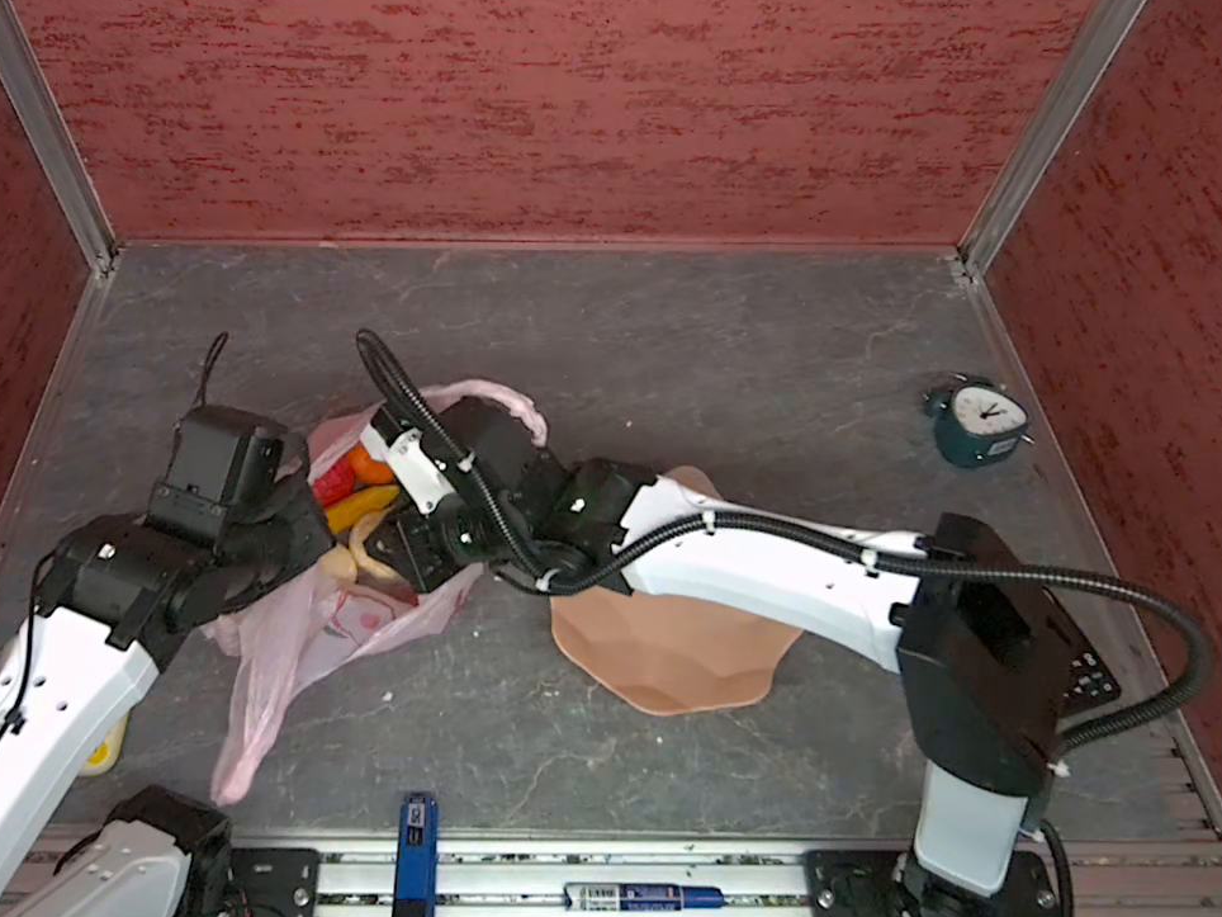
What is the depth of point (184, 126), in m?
1.127
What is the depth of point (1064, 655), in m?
0.503
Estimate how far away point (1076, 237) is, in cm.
107.9
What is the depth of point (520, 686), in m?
0.869
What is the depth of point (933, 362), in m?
1.133
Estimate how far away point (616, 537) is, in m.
0.583
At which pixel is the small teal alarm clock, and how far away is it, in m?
(979, 422), 1.019 m
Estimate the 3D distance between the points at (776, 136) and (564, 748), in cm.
73.9
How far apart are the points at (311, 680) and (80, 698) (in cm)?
28.1
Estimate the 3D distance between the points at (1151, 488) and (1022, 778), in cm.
62.5
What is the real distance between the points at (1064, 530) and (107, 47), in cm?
120.6
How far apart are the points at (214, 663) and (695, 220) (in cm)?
80.0
